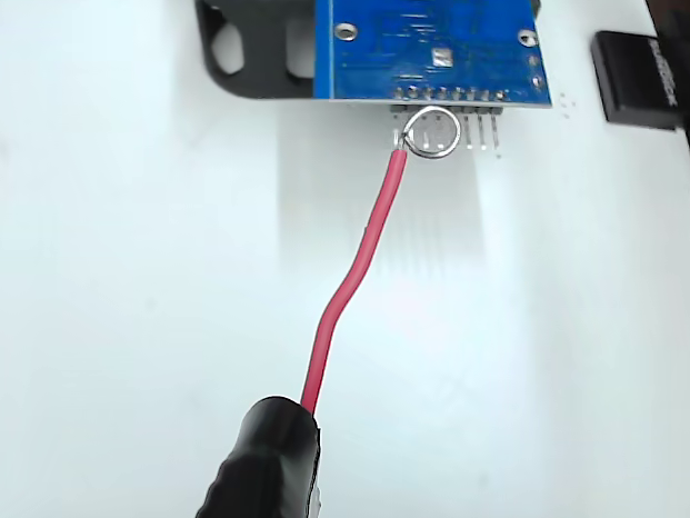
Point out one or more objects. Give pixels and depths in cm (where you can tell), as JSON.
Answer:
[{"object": "red wire", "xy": [358, 258]}, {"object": "black block", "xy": [641, 79], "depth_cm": 35.0}, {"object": "ring terminal", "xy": [432, 131]}, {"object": "thick black sleeve", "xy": [263, 462]}, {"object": "blue circuit board", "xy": [429, 41], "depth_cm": 27.2}]

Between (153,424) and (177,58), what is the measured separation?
0.18m

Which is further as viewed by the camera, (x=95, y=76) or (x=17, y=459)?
(x=95, y=76)

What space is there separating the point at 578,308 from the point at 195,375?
16.4 cm

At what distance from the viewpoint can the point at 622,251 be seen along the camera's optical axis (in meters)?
0.33

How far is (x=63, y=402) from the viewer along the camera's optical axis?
297mm

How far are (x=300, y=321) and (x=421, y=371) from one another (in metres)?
0.05

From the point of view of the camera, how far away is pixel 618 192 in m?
0.34

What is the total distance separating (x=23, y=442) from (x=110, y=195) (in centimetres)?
12.0

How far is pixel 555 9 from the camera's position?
1.259 ft

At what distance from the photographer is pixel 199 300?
31.6 cm

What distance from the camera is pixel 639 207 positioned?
1.108 feet

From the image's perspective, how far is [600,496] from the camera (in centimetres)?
28.8

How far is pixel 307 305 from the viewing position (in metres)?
0.32

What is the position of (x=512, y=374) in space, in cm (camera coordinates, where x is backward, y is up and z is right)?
(-30.7, -4.7, 6.9)

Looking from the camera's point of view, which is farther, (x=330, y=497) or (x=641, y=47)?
(x=641, y=47)

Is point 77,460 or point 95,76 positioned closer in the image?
point 77,460

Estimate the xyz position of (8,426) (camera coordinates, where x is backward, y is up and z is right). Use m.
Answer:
(-0.292, -0.072, -0.146)
